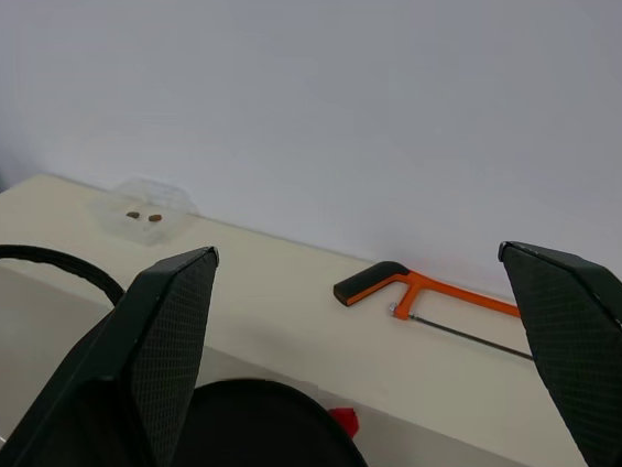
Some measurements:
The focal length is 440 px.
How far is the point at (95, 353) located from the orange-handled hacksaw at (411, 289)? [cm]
about 50.4 centimeters

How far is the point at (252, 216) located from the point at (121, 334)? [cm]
about 59.8 centimeters

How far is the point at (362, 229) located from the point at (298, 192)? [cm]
about 10.2 centimeters

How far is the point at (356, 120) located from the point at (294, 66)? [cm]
about 9.8 centimeters

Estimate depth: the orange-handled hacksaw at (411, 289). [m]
about 0.541 meters

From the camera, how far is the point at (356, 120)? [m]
about 0.520 meters

